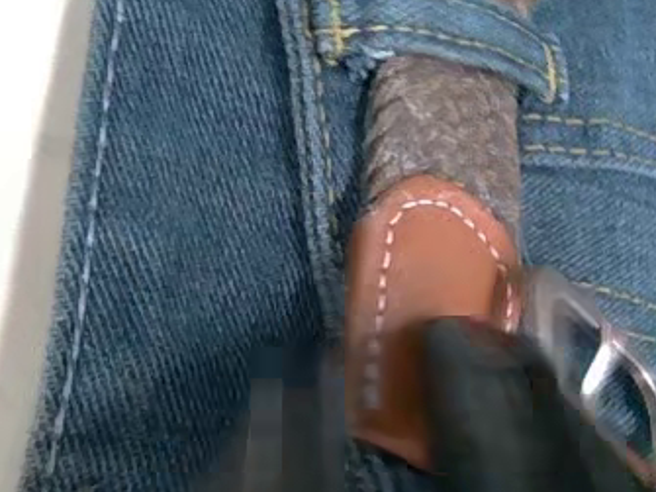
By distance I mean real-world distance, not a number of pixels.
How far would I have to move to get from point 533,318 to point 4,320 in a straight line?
about 6.9 cm

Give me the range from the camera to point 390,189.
about 10.5 cm

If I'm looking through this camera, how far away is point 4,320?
about 9.5 cm

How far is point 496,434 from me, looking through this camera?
about 6.9 cm

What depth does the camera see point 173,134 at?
about 10.2 cm

